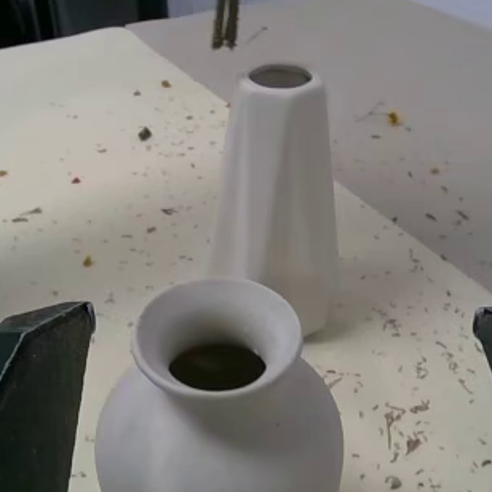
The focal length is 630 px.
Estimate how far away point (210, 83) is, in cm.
65.2
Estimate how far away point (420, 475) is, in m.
0.292
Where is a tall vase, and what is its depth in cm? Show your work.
Pixel: (273, 237)
Edges: (221, 200), (333, 200)
Size in pixels = 333 - 221 = 112 px
True size ≈ 5.7 cm
Depth = focal length · true size / size in pixels = 630 · 5.7 / 112 = 32.1 cm
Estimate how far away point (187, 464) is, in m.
0.168
